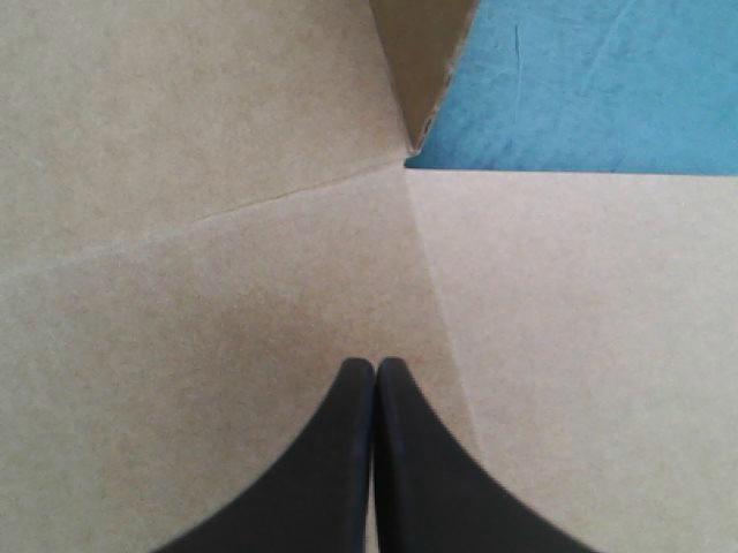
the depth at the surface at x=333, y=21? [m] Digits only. 0.164
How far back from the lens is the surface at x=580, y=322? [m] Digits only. 0.175
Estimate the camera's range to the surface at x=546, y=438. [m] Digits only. 0.179
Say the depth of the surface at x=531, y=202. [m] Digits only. 0.173
